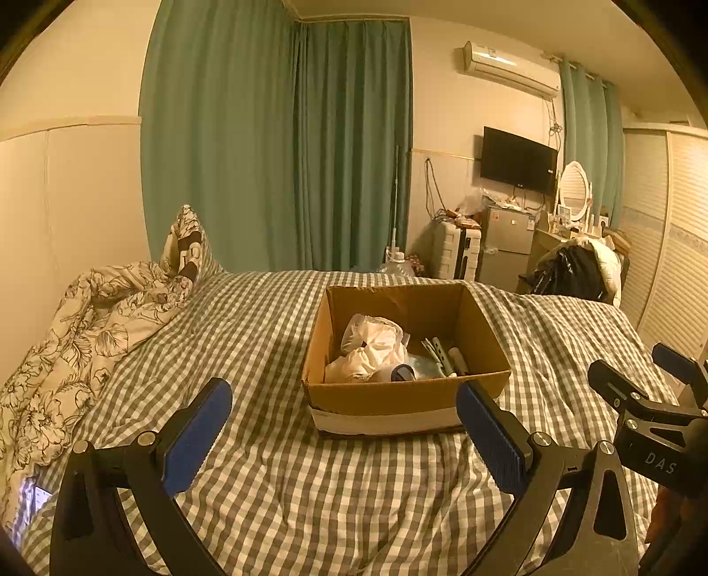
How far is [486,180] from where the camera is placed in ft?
5.934

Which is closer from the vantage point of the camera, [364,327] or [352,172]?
[364,327]

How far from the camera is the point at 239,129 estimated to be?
1102 millimetres

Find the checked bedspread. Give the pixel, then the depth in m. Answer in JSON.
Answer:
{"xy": [275, 496], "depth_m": 0.242}

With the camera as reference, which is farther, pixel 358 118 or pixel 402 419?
pixel 358 118

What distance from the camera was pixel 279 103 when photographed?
1.493 m

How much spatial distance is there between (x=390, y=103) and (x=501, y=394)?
7.309ft

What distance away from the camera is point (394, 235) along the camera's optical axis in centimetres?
220.8

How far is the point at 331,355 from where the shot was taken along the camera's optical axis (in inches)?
15.75

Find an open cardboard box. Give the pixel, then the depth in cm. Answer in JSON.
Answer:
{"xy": [405, 395], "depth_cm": 24.8}

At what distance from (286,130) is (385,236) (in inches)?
46.94

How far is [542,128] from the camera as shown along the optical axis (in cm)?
148.1

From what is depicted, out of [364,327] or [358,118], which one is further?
[358,118]

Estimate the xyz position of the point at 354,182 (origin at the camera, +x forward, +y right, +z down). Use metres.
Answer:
(2.067, 0.093, -0.984)

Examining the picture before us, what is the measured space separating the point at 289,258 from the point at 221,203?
1051 mm

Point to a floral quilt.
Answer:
(88, 319)

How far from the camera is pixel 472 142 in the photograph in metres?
1.715

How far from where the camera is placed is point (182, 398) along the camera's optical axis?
338 millimetres

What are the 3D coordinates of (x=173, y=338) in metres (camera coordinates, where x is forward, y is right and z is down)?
(0.425, -0.308, 0.063)

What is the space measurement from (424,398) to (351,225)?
2.114 m
